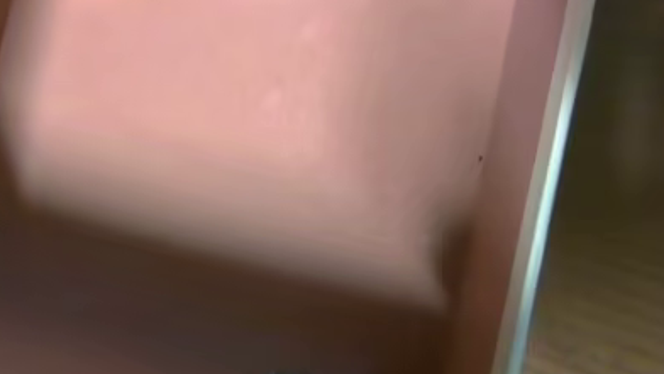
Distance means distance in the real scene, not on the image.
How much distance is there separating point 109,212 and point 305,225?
2.80 inches

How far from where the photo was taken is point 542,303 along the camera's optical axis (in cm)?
17.0

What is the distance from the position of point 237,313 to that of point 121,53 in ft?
0.342

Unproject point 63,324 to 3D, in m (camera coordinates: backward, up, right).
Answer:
(-0.181, -0.048, -0.094)

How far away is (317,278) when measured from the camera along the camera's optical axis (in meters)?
0.174

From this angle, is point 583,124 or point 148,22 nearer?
point 583,124

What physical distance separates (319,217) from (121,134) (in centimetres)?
7.9

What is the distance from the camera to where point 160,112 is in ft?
0.627

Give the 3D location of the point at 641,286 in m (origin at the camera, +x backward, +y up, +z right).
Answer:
(-0.167, -0.029, 0.089)

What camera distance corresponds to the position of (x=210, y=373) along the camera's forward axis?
0.173 meters

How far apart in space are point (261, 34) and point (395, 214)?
77 millimetres

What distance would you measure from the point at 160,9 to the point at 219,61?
32mm

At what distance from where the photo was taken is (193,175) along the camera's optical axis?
0.185 metres

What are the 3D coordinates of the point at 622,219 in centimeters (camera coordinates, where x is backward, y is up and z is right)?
(-17.0, -1.0, 8.5)

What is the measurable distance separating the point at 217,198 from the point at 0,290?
0.089m

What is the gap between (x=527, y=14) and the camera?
167 mm

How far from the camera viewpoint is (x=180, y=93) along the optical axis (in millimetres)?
191

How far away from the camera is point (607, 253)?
169 millimetres

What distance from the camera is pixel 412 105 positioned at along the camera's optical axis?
0.178m

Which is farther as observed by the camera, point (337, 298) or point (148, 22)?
point (148, 22)
